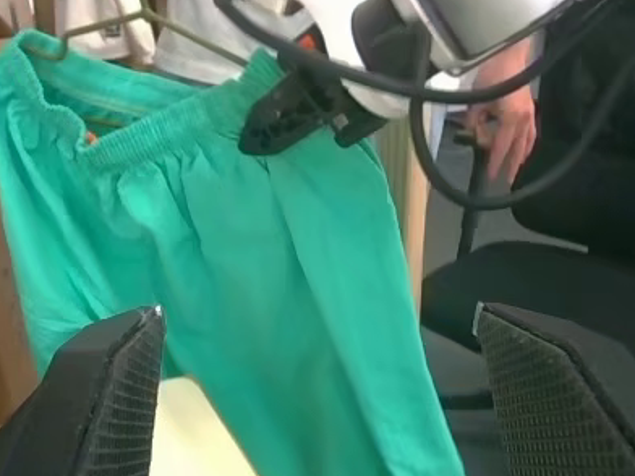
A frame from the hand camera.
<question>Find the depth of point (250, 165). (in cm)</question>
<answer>It's about 37.7 cm away.</answer>
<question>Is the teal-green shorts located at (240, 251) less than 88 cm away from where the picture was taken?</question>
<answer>Yep.</answer>
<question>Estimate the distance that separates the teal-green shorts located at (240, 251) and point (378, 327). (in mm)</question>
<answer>Looks like 97 mm.</answer>
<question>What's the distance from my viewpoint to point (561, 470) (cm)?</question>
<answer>About 7.8 cm from the camera.</answer>
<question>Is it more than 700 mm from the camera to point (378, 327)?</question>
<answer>Nope.</answer>
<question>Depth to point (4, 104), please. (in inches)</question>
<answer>Maybe 14.6 in.</answer>
